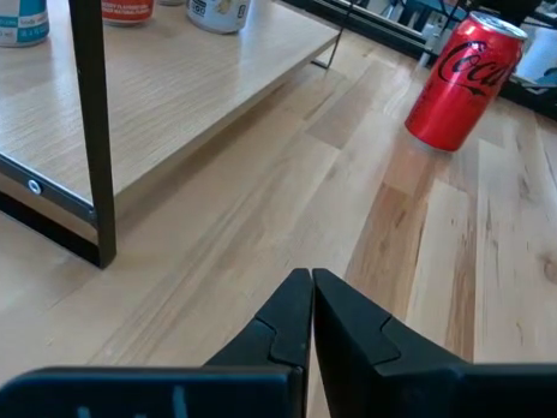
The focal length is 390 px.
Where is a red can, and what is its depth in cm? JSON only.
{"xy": [479, 59], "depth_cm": 34.0}
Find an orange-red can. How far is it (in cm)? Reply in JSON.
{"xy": [129, 17], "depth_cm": 30.1}
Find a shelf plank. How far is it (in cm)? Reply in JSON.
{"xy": [191, 76], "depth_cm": 28.2}
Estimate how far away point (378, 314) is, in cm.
7.6
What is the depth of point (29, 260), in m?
0.192
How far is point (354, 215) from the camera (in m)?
0.292
